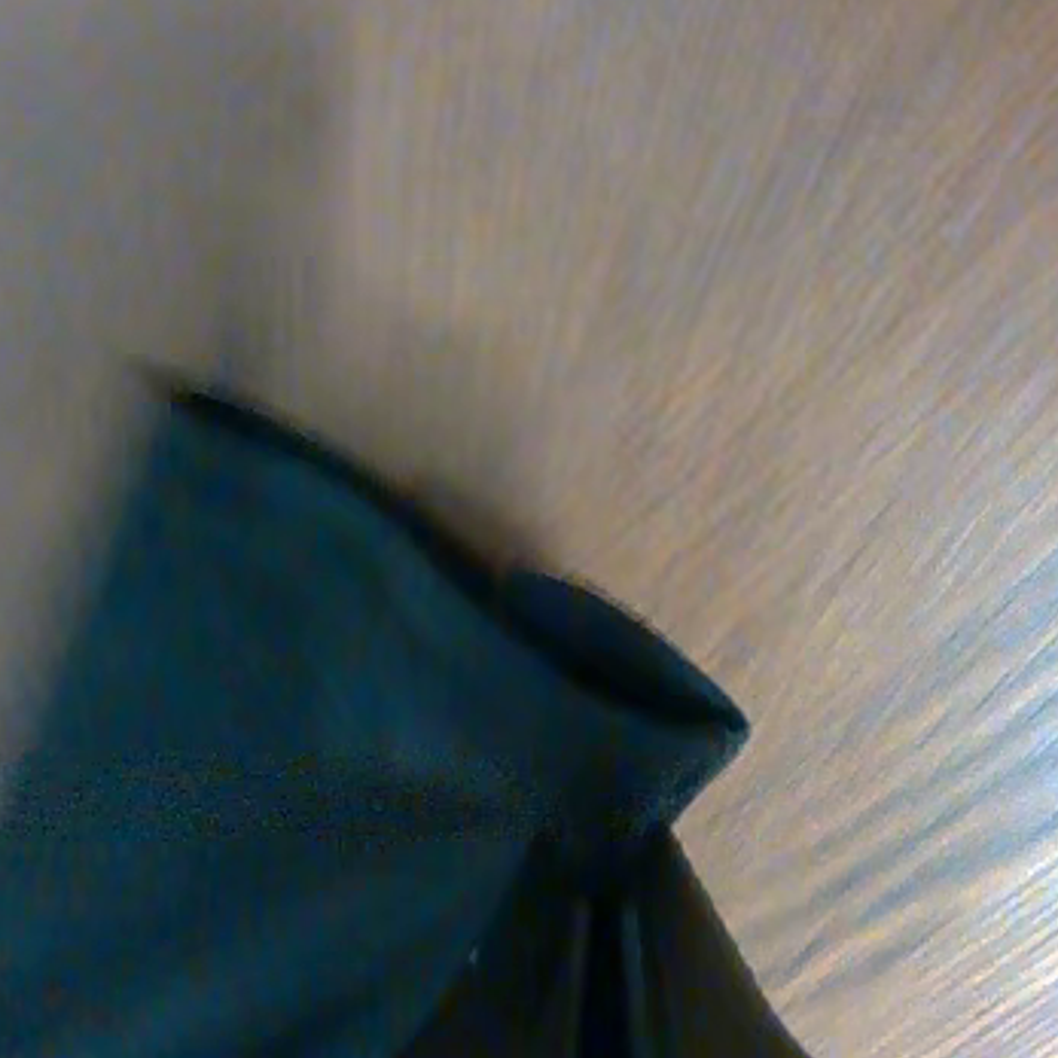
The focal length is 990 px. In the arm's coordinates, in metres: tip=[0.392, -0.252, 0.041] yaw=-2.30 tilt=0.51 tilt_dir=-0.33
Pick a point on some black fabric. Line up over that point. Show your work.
Black fabric: at (327, 852)
Spot straight below the gripper: (673, 762)
Offset right in the image ≈ -0.056 m
Offset up in the image ≈ -0.017 m
Image right, in the arm's axes = (cos(yaw), sin(yaw)) = (cos(-2.30), sin(-2.30)) = (-0.666, -0.746)
Image up, in the arm's axes = (-sin(yaw), cos(yaw)) = (0.746, -0.666)
Move = offset right · image right + offset up · image up = -0.056 · (-0.666, -0.746) + (-0.017) · (0.746, -0.666) = (0.025, 0.053) m
Target = tip + move = (0.392, -0.252) + (0.025, 0.053) = (0.417, -0.199) m
Length of the move = √(0.025² + 0.053²) = 0.059 m
Lined up before moving (within 0.02 m)? 0.059 ≥ 0.02, so no
